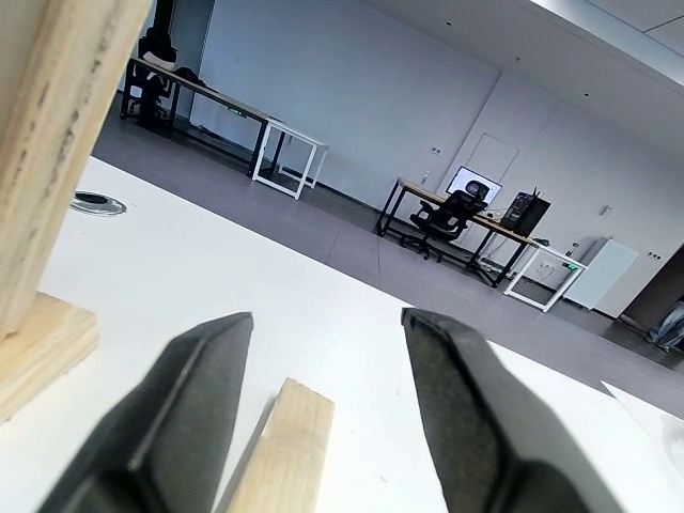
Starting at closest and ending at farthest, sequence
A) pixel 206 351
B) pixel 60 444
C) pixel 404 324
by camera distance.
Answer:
pixel 206 351 → pixel 404 324 → pixel 60 444

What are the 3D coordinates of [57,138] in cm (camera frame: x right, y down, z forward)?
(-9.6, -4.9, 11.0)

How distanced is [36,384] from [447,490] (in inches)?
7.00

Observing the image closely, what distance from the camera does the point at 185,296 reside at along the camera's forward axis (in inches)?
9.86

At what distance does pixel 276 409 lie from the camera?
16.8 cm

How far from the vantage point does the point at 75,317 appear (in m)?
0.171

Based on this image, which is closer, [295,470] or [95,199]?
[295,470]

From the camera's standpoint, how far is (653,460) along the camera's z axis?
33.4 cm

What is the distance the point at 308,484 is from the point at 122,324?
151 mm

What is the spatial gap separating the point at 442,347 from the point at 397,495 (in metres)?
0.151

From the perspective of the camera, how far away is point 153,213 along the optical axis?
0.340 meters

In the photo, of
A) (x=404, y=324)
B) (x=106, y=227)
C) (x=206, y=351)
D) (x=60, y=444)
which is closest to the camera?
(x=206, y=351)

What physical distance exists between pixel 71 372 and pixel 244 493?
111mm

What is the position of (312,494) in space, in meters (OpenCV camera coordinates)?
(-0.011, 0.092, 0.140)

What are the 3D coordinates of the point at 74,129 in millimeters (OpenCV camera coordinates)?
(-93, -53, 114)

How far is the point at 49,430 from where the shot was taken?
0.138m

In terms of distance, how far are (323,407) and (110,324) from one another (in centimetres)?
14.0

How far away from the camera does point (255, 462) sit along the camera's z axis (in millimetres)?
141

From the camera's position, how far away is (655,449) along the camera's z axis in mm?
355

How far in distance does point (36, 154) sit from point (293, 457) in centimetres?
15.3

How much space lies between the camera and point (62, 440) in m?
0.137

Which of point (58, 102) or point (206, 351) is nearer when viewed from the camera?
point (206, 351)

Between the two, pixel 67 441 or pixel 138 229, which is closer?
pixel 67 441
